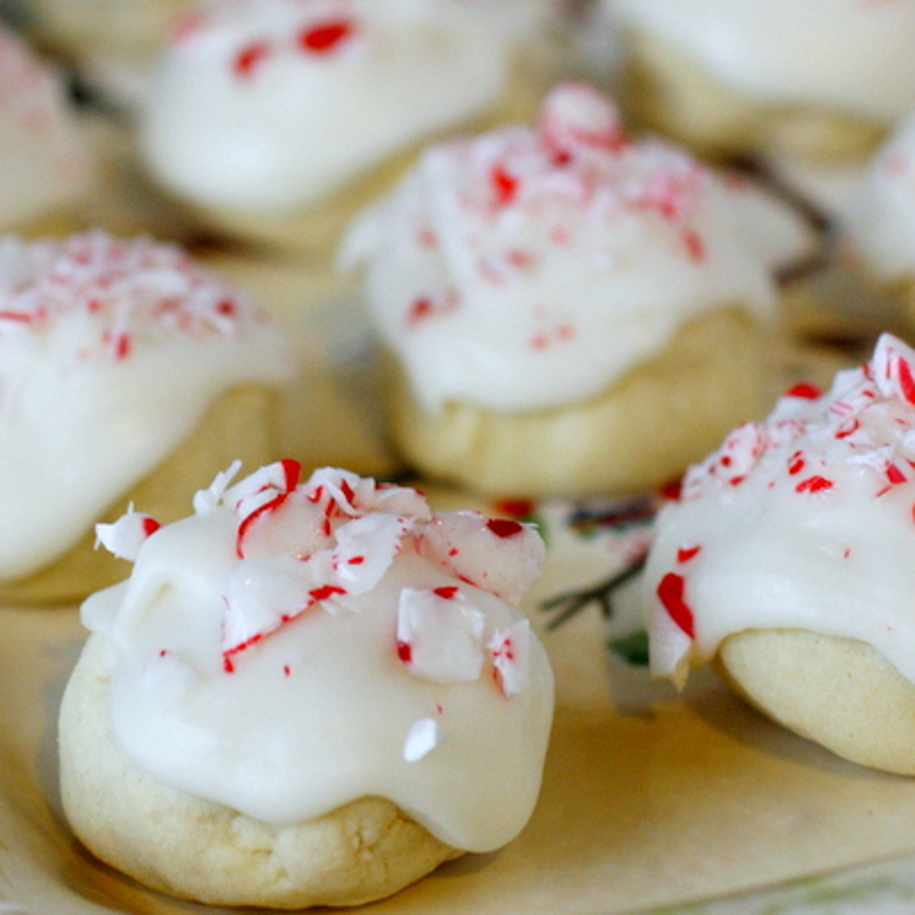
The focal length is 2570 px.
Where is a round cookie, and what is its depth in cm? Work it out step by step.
Pixel: (306, 695)
Opposite edges: (64, 768), (529, 627)
Apparent size = √((529 - 64)² + (768 - 627)²) = 486 px
True size ≈ 4.0 cm
Depth = focal length · true size / apparent size = 2570 · 4.0 / 486 = 21.2 cm
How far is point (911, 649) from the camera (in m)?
0.221
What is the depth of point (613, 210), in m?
0.276
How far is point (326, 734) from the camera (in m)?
0.207
